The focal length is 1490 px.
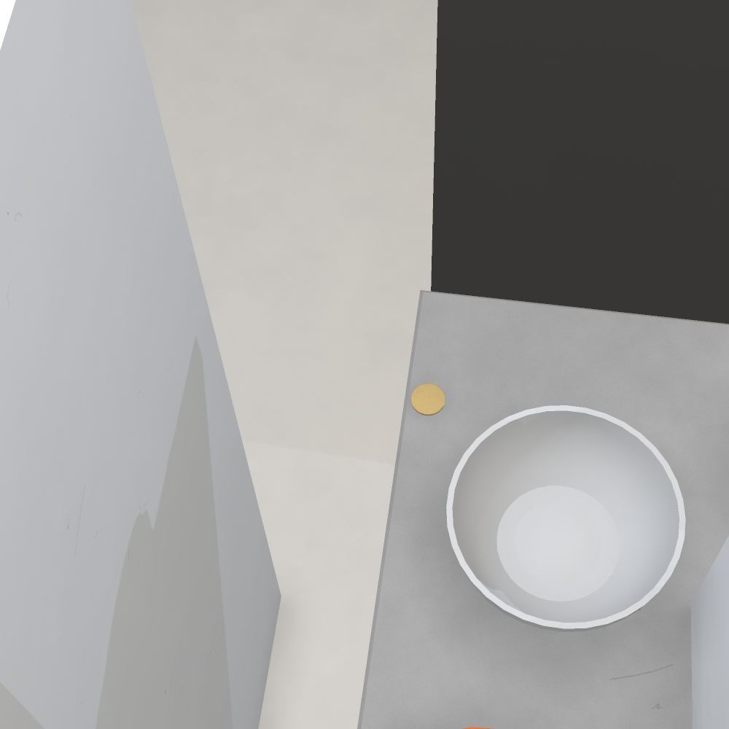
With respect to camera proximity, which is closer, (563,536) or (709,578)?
(709,578)

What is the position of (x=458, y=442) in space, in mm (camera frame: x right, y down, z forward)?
(51, 42, 806)

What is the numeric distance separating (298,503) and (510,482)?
72.6cm

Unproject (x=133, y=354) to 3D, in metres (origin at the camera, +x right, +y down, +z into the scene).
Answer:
(-0.116, -0.005, 0.751)

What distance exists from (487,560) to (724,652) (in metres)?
0.143

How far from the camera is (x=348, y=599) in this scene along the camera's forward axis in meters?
1.444

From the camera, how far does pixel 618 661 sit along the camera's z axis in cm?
75.0

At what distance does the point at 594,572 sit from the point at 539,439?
7.4 cm

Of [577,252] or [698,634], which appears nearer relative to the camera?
[698,634]

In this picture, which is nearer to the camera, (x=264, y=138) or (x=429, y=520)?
(x=429, y=520)

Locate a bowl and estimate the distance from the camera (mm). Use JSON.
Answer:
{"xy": [565, 518], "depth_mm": 780}

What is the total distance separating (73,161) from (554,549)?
324 millimetres

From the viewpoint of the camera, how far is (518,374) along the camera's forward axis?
2.700ft

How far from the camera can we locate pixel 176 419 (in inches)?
34.28

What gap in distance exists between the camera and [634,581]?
0.751 m

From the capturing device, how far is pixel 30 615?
2.056 ft

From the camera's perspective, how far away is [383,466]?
1505 mm

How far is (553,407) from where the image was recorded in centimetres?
76.1
